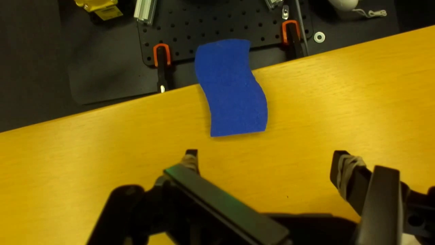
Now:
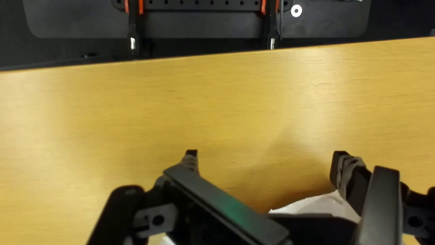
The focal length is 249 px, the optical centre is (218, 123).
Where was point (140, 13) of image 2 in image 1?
[168, 65]
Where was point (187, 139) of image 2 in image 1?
[225, 171]
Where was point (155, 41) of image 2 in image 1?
hidden
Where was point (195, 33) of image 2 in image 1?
hidden
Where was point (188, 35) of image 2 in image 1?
hidden
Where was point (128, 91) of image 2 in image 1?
[157, 124]
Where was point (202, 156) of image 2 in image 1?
[244, 190]
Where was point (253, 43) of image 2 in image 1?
hidden
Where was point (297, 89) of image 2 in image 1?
[342, 95]
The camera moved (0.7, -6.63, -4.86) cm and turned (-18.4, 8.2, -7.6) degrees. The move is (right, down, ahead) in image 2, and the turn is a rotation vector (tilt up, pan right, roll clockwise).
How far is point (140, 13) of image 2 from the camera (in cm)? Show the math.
Same point in image 1: (168, 65)
Lens distortion: small
With the camera's turn undone = (168, 65) rotated by (18.4, -8.2, 7.6) degrees = (134, -45)
Disparity in y = -45 - 13 = -58 px
Pixels from centre = -45 - 123 = -168 px
Depth = (focal length * move down - pixels from centre * move ahead) / disparity = (249 * (-6.63) - (-168) * (-4.86)) / (-58) = (-1650.87 - 816.48) / (-58) = -2467.35 / (-58) = 42.5 cm
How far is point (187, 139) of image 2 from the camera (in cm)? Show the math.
Same point in image 1: (225, 171)
Lens distortion: small
With the camera's turn undone = (225, 171) rotated by (18.4, -8.2, 7.6) degrees = (188, 89)
Disparity in y = 89 - 139 = -50 px
Pixels from centre = 89 - 123 = -34 px
Depth = (focal length * move down - pixels from centre * move ahead) / disparity = (249 * (-6.63) - (-34) * (-4.86)) / (-50) = (-1650.87 - 165.24) / (-50) = -1816.11 / (-50) = 36.3 cm
